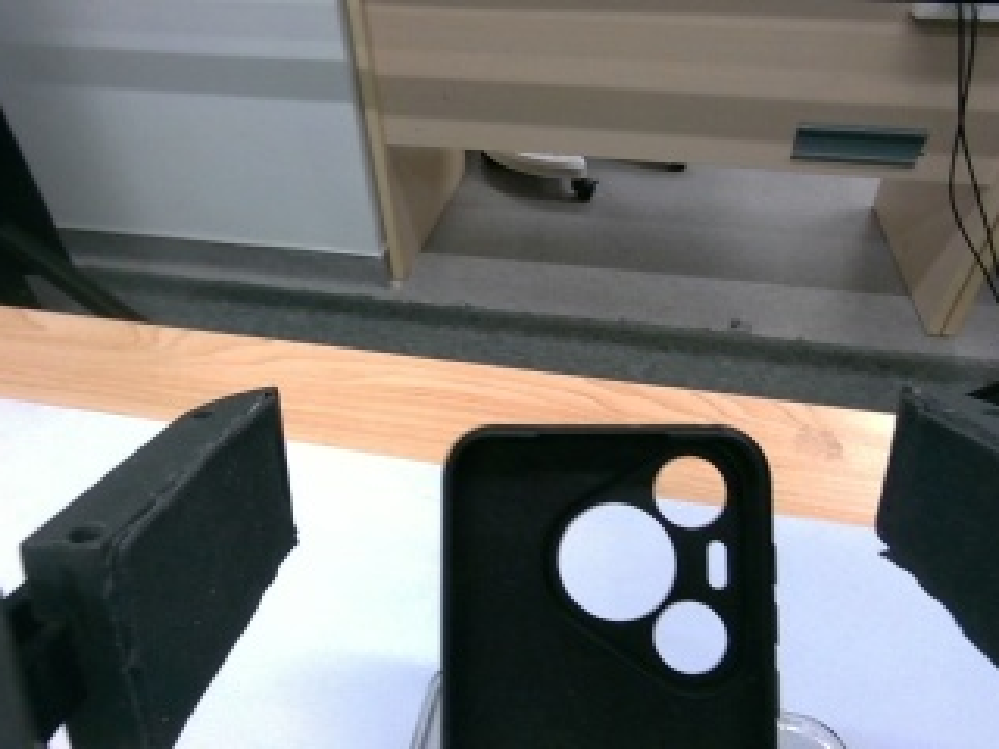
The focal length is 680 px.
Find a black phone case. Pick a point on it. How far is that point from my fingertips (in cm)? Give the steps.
Where the fingertips would meet: at (579, 413), depth ≈ 11.2 cm
Black phone case: at (563, 678), depth ≈ 16.4 cm
Forward = object depth - fingertip depth = 16.4 - 11.2 = 5.2 cm
Right of the fingertips ≈ 0.0 cm
Down from the fingertips ≈ 6.7 cm
Distance = √(forward² + right² + down²) = √(5.2² + 0.0² + 6.7²) = 8.5 cm
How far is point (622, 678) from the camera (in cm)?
16.3
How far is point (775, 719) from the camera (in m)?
0.15
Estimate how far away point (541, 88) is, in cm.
123.4
